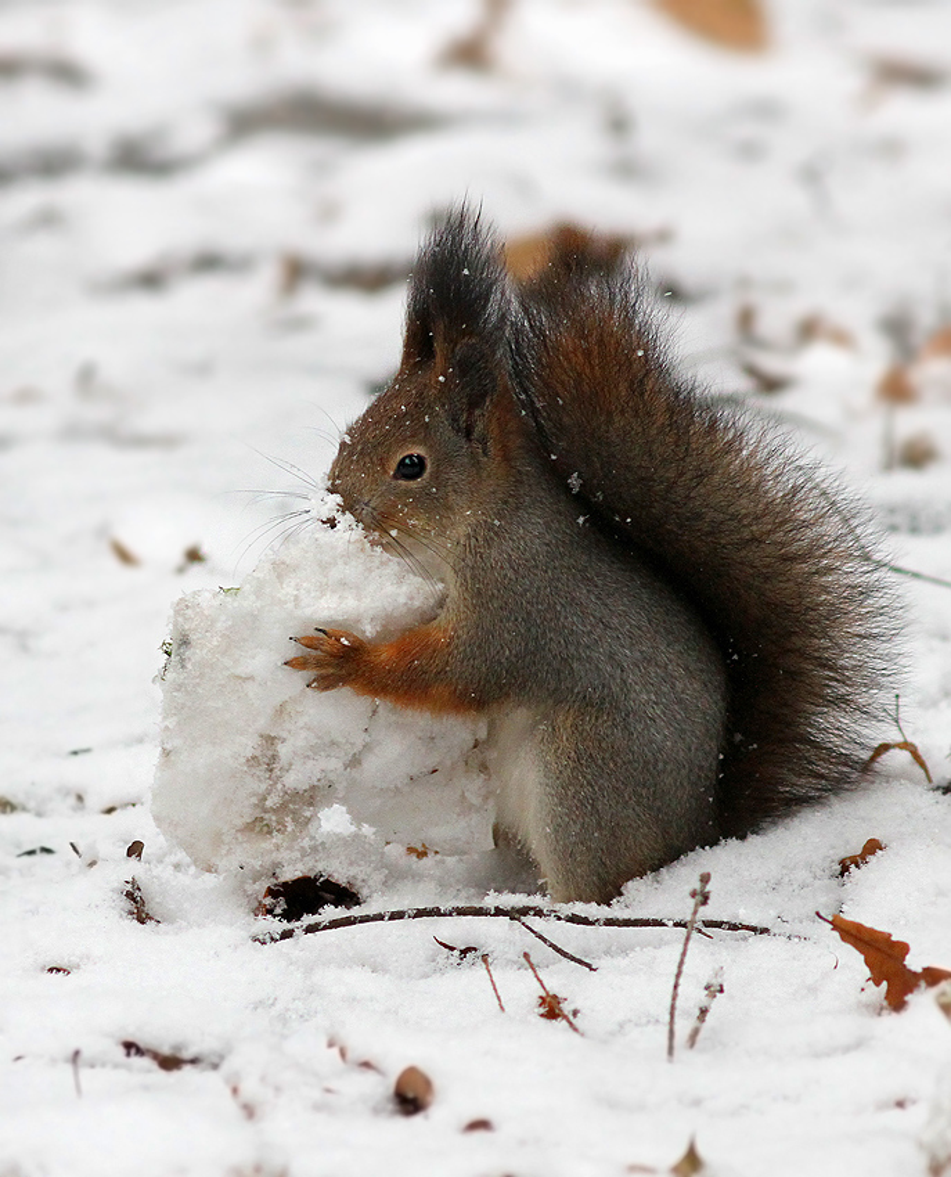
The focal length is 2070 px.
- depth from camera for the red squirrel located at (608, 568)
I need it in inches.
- 25.3 inches
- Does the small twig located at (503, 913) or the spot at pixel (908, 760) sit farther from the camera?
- the spot at pixel (908, 760)
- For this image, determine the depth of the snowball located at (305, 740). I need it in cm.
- 60.8 centimeters
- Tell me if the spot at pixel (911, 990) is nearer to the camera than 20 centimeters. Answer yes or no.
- no
